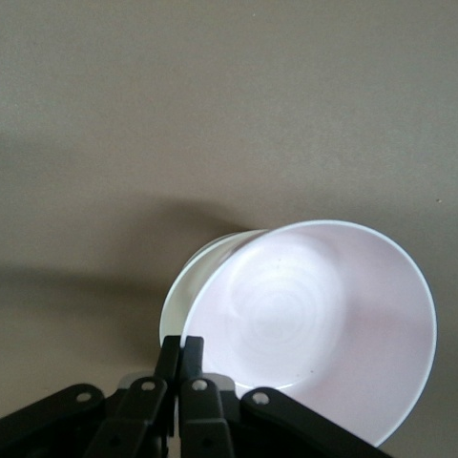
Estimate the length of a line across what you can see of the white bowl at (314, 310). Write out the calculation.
Physical span ~ 13.5 cm
Opposite edges: (184, 268), (432, 358)
Apparent span = sqrt((432 - 184)**2 + (358 - 268)**2) = 264 px
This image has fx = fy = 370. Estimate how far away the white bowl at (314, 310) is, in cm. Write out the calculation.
Distance = focal length * physical span / apparent span = 370 * 13.5 / 264 = 18.9 cm
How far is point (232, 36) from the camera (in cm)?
22.2
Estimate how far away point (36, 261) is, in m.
0.231
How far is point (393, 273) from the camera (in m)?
0.172
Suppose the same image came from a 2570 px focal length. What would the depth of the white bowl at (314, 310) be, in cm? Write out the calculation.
Distance = focal length * physical span / apparent span = 2570 * 13.5 / 264 = 131.4 cm
